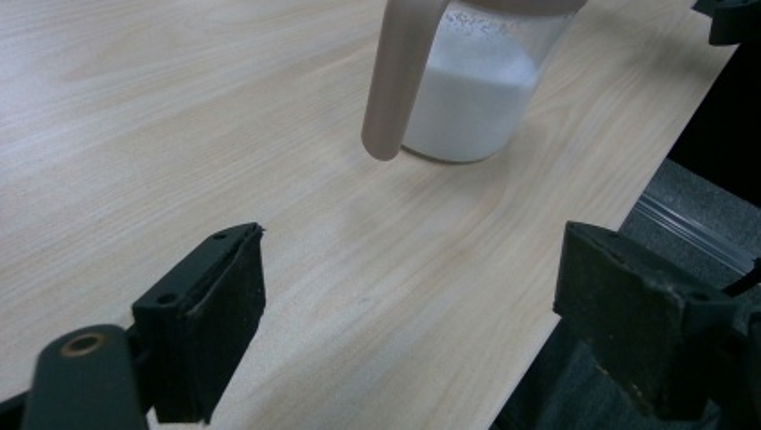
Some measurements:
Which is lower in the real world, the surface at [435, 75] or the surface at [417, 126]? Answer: The surface at [417, 126].
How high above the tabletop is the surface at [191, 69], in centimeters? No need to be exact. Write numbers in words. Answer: Zero centimetres.
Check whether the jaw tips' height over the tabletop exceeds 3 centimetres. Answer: Yes.
